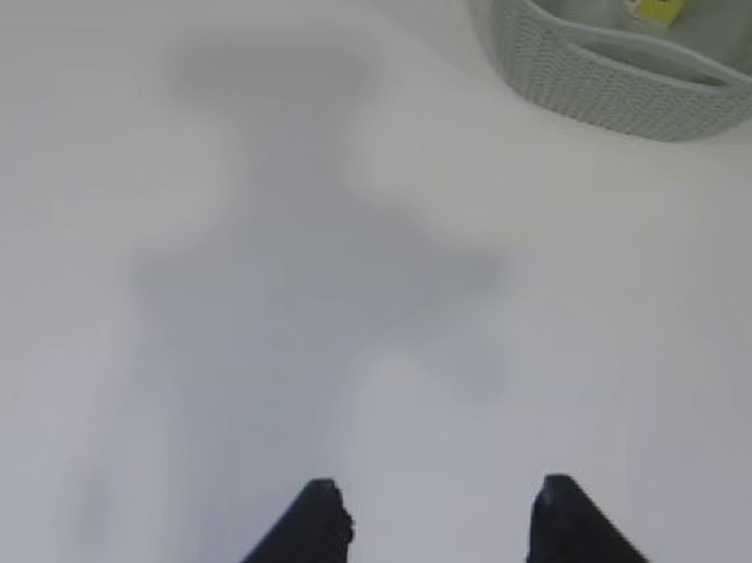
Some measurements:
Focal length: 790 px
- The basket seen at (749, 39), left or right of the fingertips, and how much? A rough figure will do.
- 0.17 metres to the right, more or less.
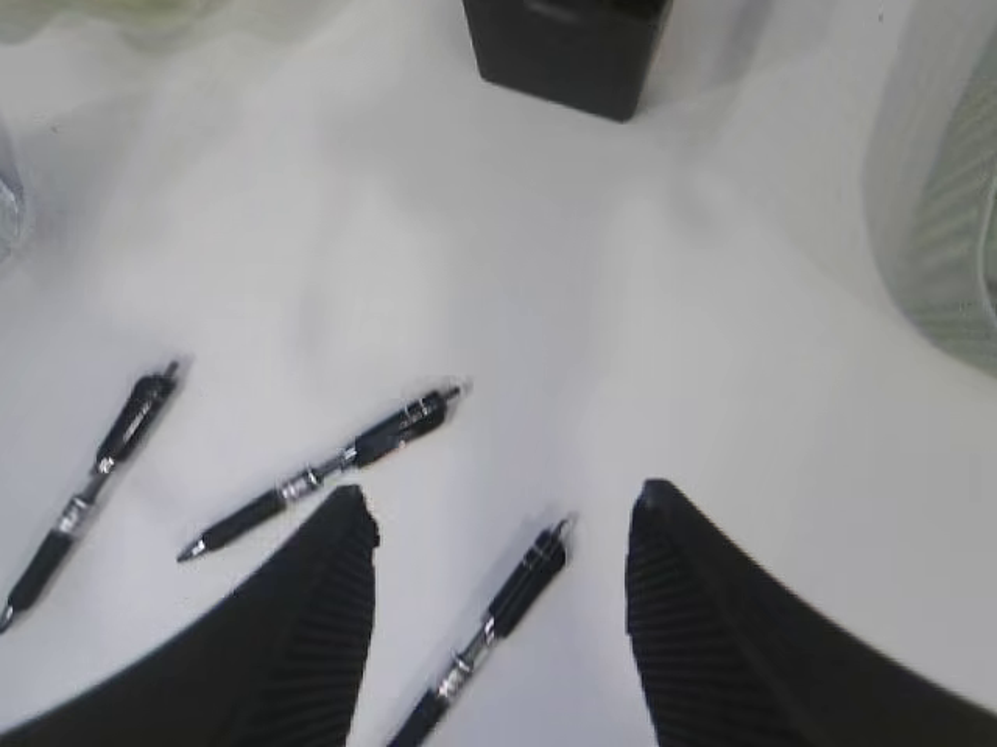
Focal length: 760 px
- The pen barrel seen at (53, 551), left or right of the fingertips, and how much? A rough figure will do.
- 0.20 metres to the left, more or less.
